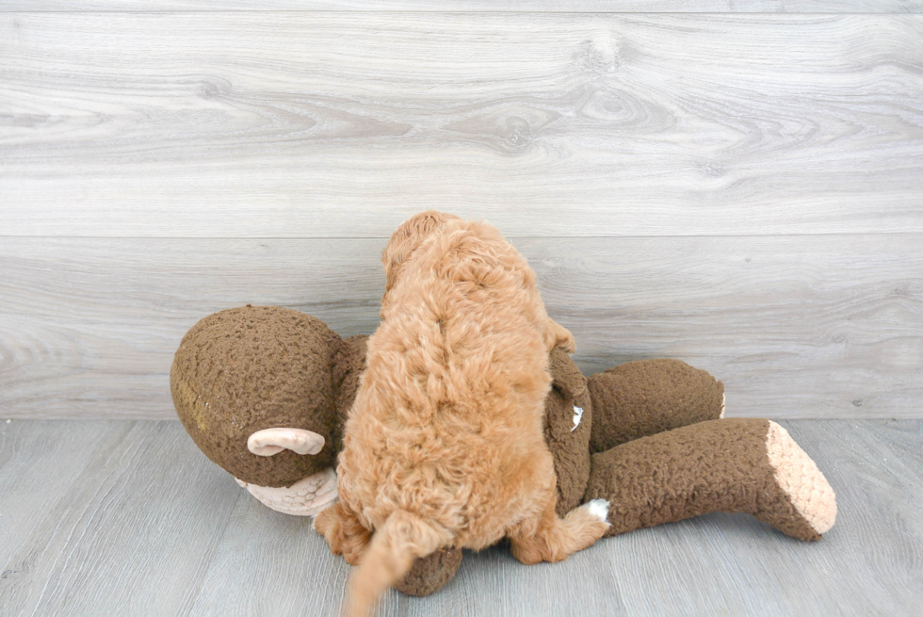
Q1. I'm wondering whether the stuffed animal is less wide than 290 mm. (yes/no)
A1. Yes.

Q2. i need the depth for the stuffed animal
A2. 696 mm.

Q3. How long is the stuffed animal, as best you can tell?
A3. 550 mm.

